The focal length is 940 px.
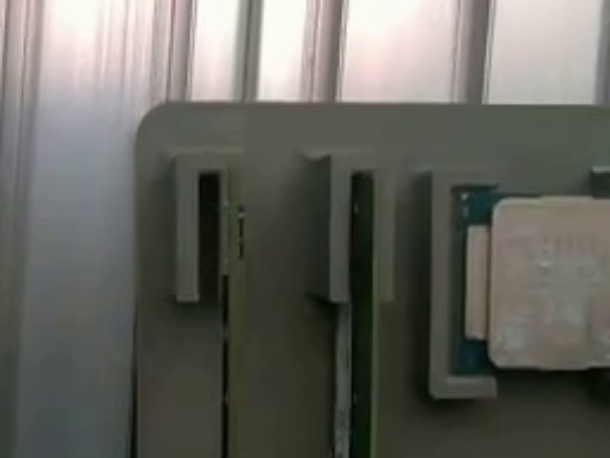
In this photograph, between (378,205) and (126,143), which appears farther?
(126,143)

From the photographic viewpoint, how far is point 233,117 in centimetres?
24.2

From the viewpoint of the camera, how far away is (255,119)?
243 millimetres

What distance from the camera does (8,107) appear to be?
0.242 metres

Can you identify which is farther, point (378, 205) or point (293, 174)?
point (293, 174)

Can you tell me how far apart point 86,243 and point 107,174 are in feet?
0.062

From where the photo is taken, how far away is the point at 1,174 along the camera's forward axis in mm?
241

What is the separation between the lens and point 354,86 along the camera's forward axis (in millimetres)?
254

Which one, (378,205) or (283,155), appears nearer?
(378,205)

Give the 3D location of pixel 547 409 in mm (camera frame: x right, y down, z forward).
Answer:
(63, 48, 257)

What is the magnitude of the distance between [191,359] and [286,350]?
0.081 feet

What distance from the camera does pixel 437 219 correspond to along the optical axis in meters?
0.240

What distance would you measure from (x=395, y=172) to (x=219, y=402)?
0.075 m

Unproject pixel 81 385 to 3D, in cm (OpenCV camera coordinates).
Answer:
(-5.9, 4.2, 24.2)

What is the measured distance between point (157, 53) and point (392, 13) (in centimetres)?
6.4

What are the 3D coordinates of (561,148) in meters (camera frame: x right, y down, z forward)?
(0.066, -0.021, 0.258)

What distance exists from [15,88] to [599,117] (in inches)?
6.09

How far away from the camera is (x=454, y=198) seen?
0.794 feet

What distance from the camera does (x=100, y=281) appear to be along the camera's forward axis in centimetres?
24.2

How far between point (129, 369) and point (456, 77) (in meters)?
0.117

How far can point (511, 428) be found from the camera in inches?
10.06
